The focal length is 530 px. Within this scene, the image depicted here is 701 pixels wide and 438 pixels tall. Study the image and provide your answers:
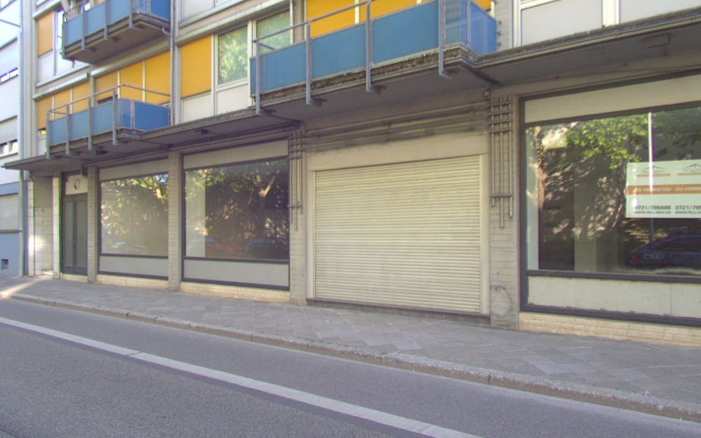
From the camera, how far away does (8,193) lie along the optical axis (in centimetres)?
1839

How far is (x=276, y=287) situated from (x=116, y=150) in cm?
592

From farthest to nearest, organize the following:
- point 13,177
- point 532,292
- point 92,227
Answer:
point 13,177 → point 92,227 → point 532,292

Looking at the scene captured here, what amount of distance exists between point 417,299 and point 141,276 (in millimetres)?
7995

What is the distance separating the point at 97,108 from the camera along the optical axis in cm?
1228

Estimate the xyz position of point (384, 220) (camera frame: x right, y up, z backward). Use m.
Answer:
(0.57, -0.02, -9.56)

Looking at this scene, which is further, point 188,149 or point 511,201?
point 188,149

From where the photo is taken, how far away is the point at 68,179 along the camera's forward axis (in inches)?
631

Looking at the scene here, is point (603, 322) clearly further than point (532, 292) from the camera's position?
No

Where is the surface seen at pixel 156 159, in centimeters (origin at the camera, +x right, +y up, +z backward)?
(-498, 149, -1323)

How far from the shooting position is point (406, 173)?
30.5 ft

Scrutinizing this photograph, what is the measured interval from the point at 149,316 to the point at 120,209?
711cm

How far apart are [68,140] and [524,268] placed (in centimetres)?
1125

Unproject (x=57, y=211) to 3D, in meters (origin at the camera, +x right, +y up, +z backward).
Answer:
(-9.39, 0.25, -16.11)

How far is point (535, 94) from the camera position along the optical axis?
26.7 feet

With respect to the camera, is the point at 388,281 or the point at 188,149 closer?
the point at 388,281

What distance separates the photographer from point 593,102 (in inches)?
305

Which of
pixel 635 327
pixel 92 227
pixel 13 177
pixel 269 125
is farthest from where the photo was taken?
pixel 13 177

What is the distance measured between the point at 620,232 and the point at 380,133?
8.27 metres

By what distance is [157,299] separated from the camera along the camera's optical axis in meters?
11.4

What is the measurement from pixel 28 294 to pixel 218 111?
698cm

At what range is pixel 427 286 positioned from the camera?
906 cm

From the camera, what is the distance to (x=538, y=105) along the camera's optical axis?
8165 millimetres
